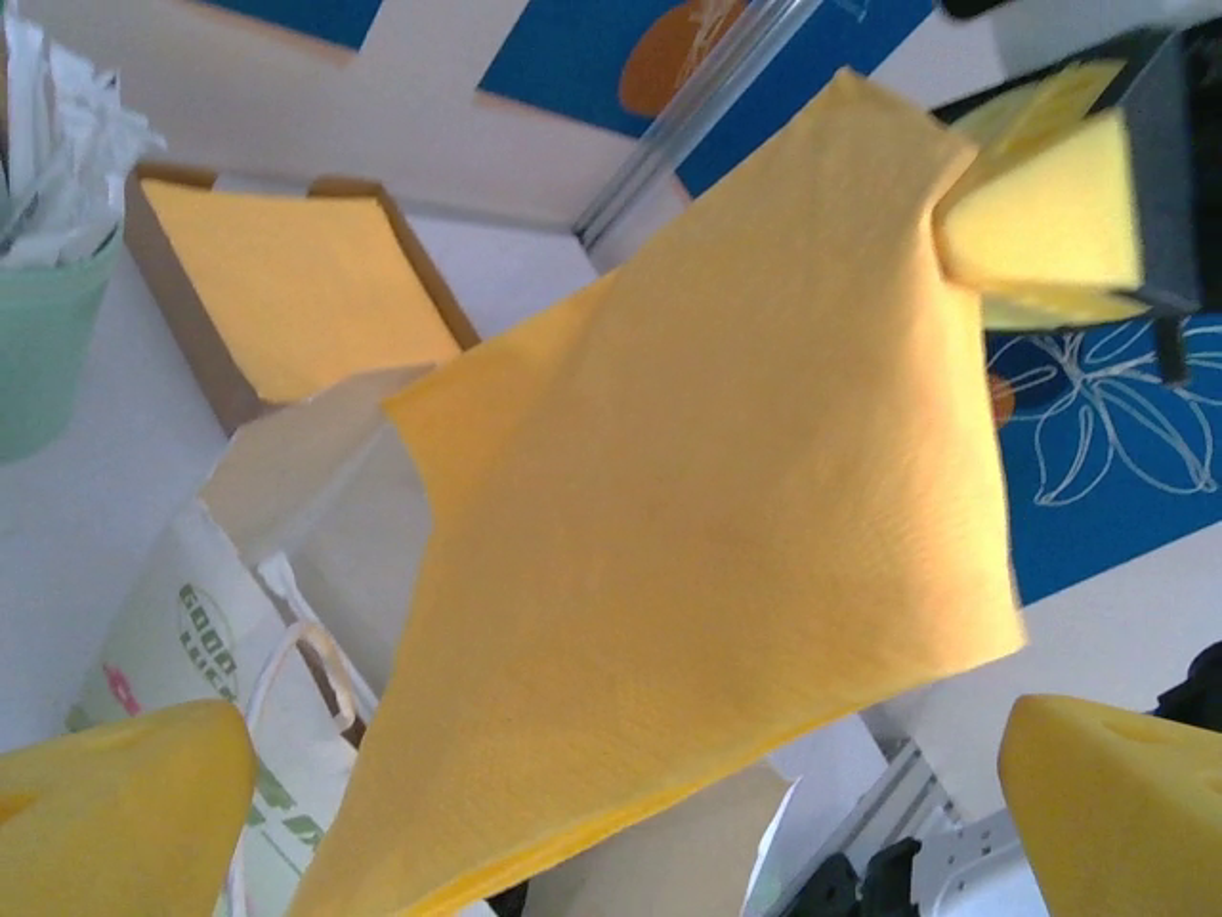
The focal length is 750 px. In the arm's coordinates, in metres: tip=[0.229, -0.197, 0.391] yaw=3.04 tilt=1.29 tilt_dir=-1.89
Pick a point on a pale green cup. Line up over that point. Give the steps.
Pale green cup: pixel (48, 304)
Where the gripper would land: (409, 855)
Error right in the image ≈ -0.144 m
Error up in the image ≈ 0.241 m
Image right, in the arm's axes = (cos(yaw), sin(yaw)) = (cos(3.04), sin(3.04)) = (-0.995, 0.101)
Image up, in the arm's axes = (-sin(yaw), cos(yaw)) = (-0.101, -0.995)
Move = error right × image right + error up × image up = -0.144 × (-0.995, 0.101) + 0.241 × (-0.101, -0.995) = (0.119, -0.254) m
New position = tip + move = (0.229, -0.197) + (0.119, -0.254) = (0.348, -0.451) m
Distance to move = √(0.119² + (-0.254)²) = 0.280 m
Lined up before the move (within 0.02 m)? 0.280 ≥ 0.02, so no
